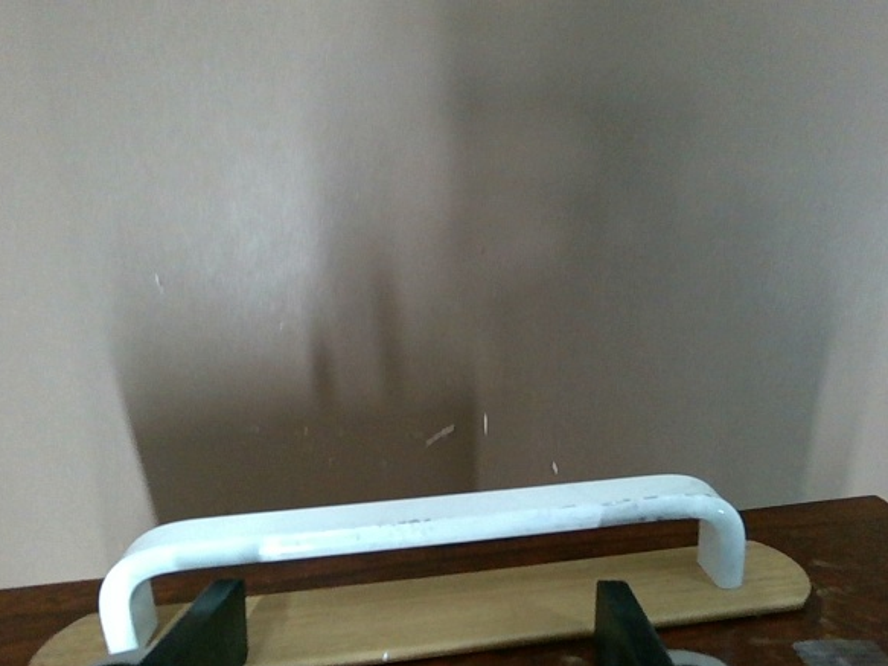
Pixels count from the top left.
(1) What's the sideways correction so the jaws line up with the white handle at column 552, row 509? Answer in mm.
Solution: right by 35 millimeters
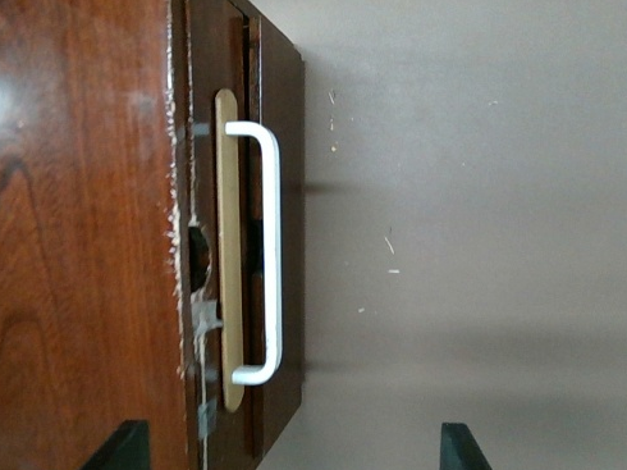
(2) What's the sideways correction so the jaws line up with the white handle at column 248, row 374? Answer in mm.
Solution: left by 40 millimeters
